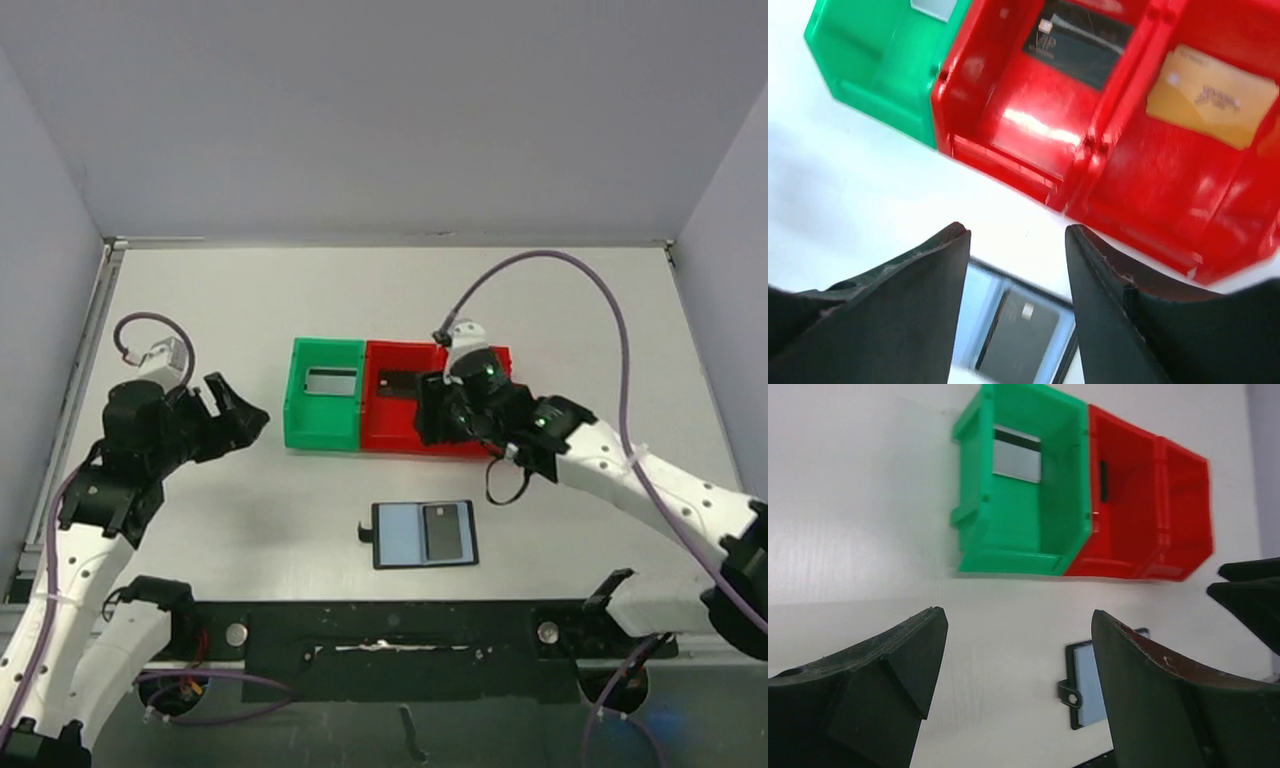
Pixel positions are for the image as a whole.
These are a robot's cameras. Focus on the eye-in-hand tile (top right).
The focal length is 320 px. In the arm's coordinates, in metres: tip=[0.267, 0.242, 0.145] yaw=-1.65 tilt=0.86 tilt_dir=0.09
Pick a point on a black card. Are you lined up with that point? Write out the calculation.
Black card: at (1076, 41)
Where the gripper would land if lowered vertically: (1045, 208)
Error right in the image ≈ 0.023 m
Error up in the image ≈ 0.146 m
Image right, in the arm's axes = (cos(yaw), sin(yaw)) = (cos(-1.65), sin(-1.65)) = (-0.079, -0.997)
Image up, in the arm's axes = (-sin(yaw), cos(yaw)) = (0.997, -0.079)
Move = error right * image right + error up * image up = 0.023 * (-0.079, -0.997) + 0.146 * (0.997, -0.079) = (0.144, -0.034) m
New position = tip + move = (0.267, 0.242) + (0.144, -0.034) = (0.411, 0.208) m
Distance to move = sqrt(0.144^2 + (-0.034)^2) = 0.148 m
Lined up (within 0.02 m)? 0.148 >= 0.02, so no
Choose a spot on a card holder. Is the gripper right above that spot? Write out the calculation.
Card holder: at (978, 302)
Where the gripper would land if lowered vertically: (1045, 208)
Error right in the image ≈ -0.067 m
Error up in the image ≈ -0.093 m
Image right, in the arm's axes = (cos(yaw), sin(yaw)) = (cos(-1.65), sin(-1.65)) = (-0.079, -0.997)
Image up, in the arm's axes = (-sin(yaw), cos(yaw)) = (0.997, -0.079)
Move = error right * image right + error up * image up = -0.067 * (-0.079, -0.997) + (-0.093) * (0.997, -0.079) = (-0.087, 0.074) m
New position = tip + move = (0.267, 0.242) + (-0.087, 0.074) = (0.180, 0.316) m
Distance to move = sqrt((-0.087)^2 + 0.074^2) = 0.114 m
Lined up (within 0.02 m)? 0.114 >= 0.02, so no
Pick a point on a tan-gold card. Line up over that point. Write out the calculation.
Tan-gold card: at (1212, 88)
Where the gripper would land if lowered vertically: (1045, 208)
Error right in the image ≈ 0.133 m
Error up in the image ≈ 0.099 m
Image right, in the arm's axes = (cos(yaw), sin(yaw)) = (cos(-1.65), sin(-1.65)) = (-0.079, -0.997)
Image up, in the arm's axes = (-sin(yaw), cos(yaw)) = (0.997, -0.079)
Move = error right * image right + error up * image up = 0.133 * (-0.079, -0.997) + 0.099 * (0.997, -0.079) = (0.088, -0.140) m
New position = tip + move = (0.267, 0.242) + (0.088, -0.140) = (0.355, 0.102) m
Distance to move = sqrt(0.088^2 + (-0.140)^2) = 0.165 m
Lined up before the move (within 0.02 m)? 0.165 >= 0.02, so no
